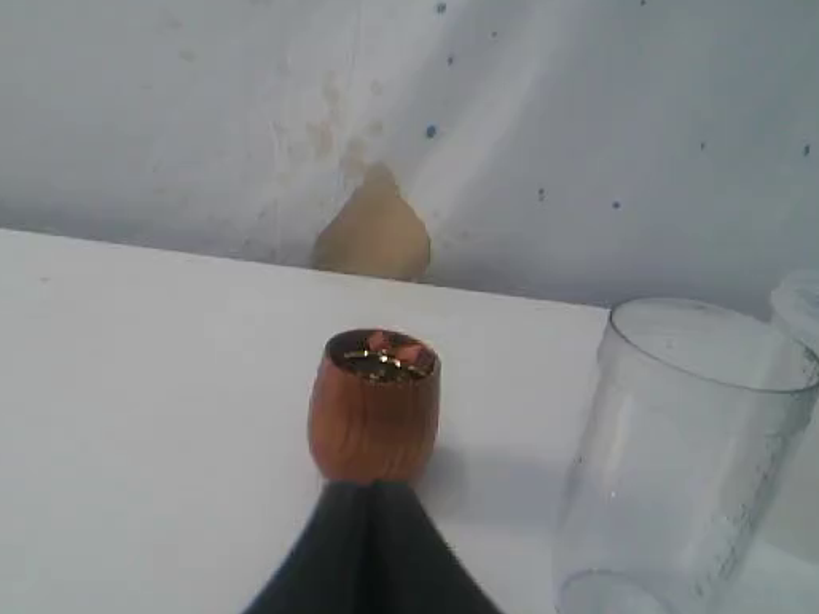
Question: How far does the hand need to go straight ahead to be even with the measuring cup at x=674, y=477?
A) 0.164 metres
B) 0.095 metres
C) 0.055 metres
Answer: A

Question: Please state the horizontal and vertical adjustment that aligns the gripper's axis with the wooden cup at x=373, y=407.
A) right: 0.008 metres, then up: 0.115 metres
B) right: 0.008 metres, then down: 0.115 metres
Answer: B

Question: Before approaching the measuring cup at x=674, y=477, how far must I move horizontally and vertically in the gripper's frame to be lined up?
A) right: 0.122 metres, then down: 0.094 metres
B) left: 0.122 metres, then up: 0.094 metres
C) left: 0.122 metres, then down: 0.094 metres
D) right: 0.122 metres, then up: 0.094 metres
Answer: A

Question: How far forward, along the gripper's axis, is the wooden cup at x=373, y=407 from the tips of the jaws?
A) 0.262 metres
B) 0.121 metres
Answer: A

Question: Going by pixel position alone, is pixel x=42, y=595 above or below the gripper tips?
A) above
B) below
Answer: B

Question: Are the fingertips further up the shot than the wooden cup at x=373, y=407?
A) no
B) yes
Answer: A

